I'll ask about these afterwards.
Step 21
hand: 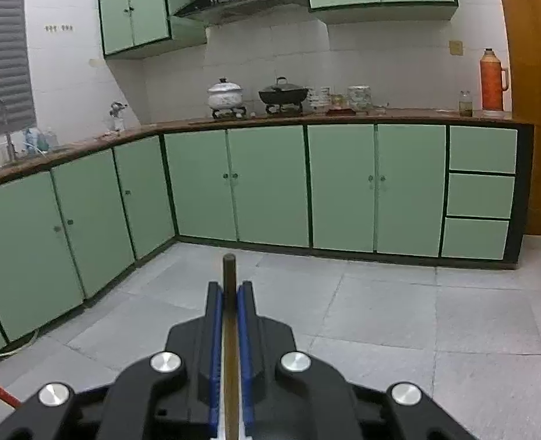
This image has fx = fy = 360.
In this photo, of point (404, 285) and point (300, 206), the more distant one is point (300, 206).
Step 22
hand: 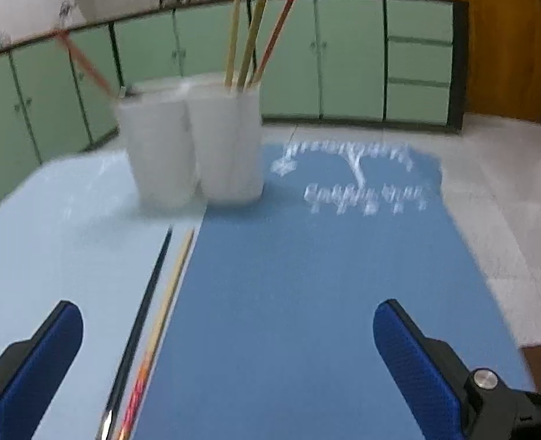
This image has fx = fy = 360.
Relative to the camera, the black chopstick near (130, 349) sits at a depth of 22cm.
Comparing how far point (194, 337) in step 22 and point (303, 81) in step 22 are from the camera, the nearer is point (194, 337) in step 22.
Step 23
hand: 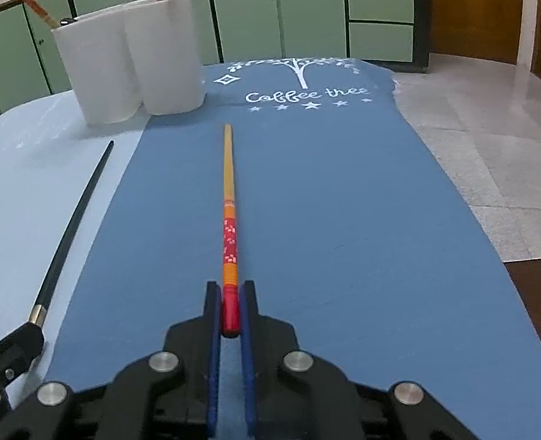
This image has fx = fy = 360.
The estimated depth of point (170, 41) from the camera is 30cm.
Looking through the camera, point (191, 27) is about 31cm away.
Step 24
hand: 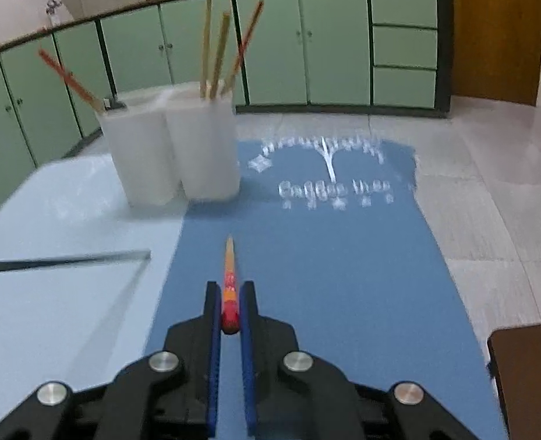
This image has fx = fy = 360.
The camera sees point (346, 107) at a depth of 197cm.
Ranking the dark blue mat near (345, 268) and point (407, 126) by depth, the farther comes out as point (407, 126).
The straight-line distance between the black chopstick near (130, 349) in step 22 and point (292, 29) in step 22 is 189cm.
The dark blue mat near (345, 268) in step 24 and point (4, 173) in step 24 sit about 171cm from each other.
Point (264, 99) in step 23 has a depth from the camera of 36cm.
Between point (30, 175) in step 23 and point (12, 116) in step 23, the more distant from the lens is point (12, 116) in step 23.
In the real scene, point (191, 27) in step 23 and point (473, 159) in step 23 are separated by 119cm, point to point.
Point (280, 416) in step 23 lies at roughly 6cm from the camera.
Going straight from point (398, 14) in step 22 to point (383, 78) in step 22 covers 37cm.
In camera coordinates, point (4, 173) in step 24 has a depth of 135cm.
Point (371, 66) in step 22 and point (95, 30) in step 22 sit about 166cm from each other.
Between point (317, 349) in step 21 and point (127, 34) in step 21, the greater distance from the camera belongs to point (127, 34) in step 21.
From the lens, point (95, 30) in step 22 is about 179cm away.
